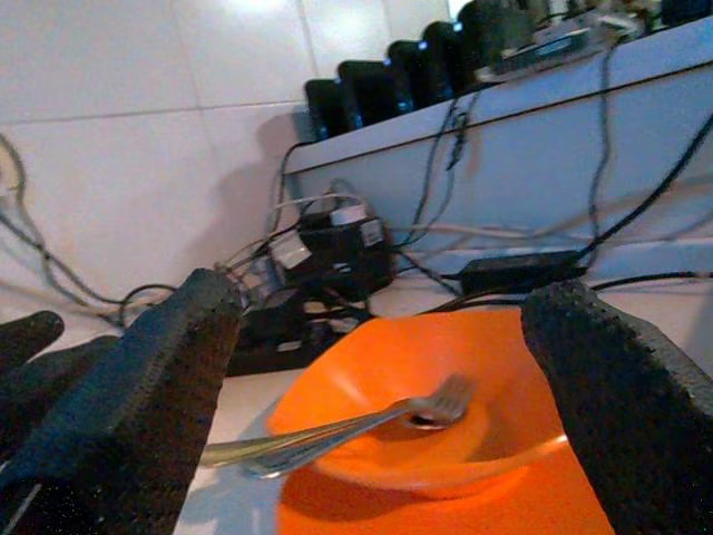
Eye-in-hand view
**Distance of the orange plate at x=468, y=507 from the lens?
A: 6.3 cm
B: 3.3 cm
C: 12.1 cm
D: 22.9 cm**
D

**Between the spot at pixel x=567, y=240 and the fork at x=368, y=421, which is further from where the shot was taken?
A: the spot at pixel x=567, y=240
B: the fork at x=368, y=421**
A

**Next: the spot at pixel x=224, y=312 or the spot at pixel x=88, y=117, which is closer to the camera?
A: the spot at pixel x=224, y=312
B: the spot at pixel x=88, y=117**
A

**Compute the depth of the spot at pixel x=104, y=300 in camera coordinates.
A: 19.6 cm
B: 102.8 cm
C: 34.1 cm
D: 59.2 cm**
D

**Range to the spot at pixel x=460, y=18?
A: 38.9 cm
B: 55.9 cm**
B

**30 cm: is the spot at pixel x=477, y=190 farther than that from the camera?
A: Yes
B: No**
A

**Could you tell me how far apart the fork at x=368, y=421 and the spot at pixel x=285, y=74 really are?
A: 22.3 cm
B: 40.6 cm
C: 73.8 cm
D: 134.3 cm**
C

**how far away is the spot at pixel x=477, y=190 from the orange plate at x=468, y=507
A: 18.3 cm
B: 41.4 cm
C: 12.1 cm
D: 27.5 cm**
B

